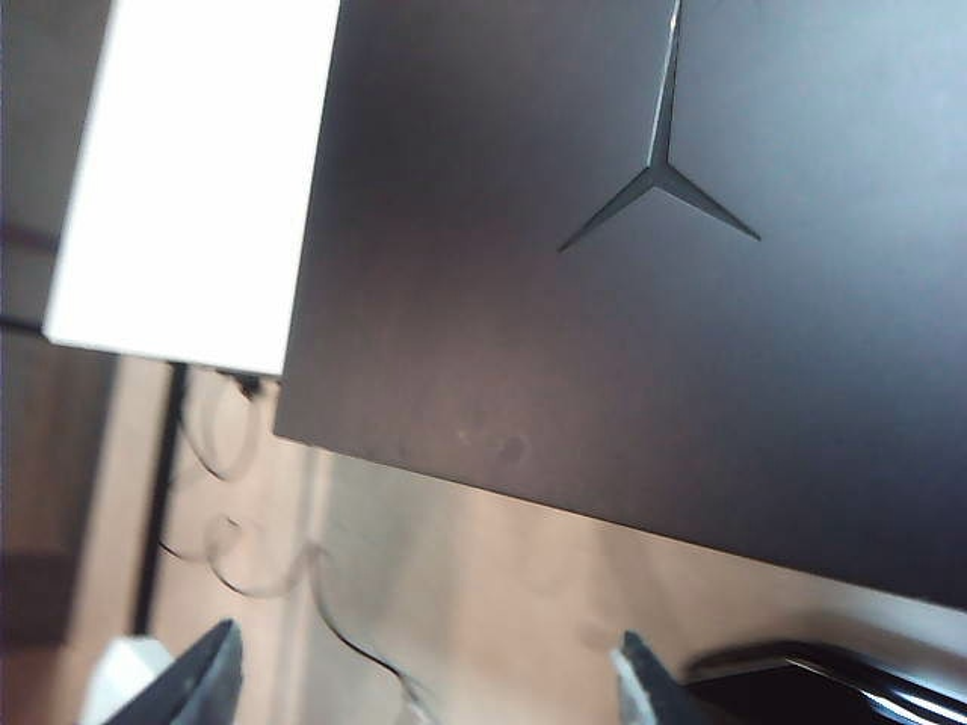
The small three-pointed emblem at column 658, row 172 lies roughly 0.14 metres from the fingertips.
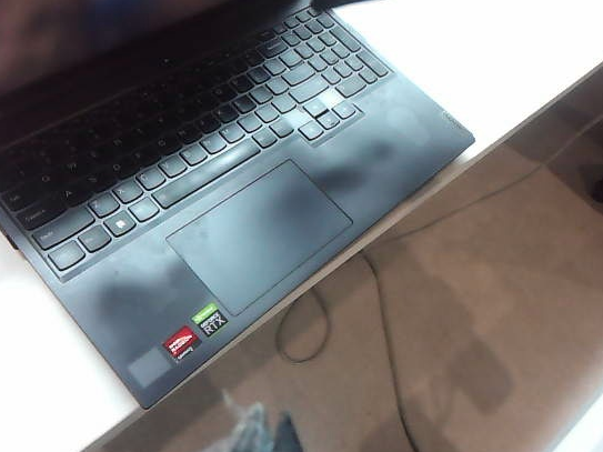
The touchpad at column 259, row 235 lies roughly 0.28 metres from the fingertips.
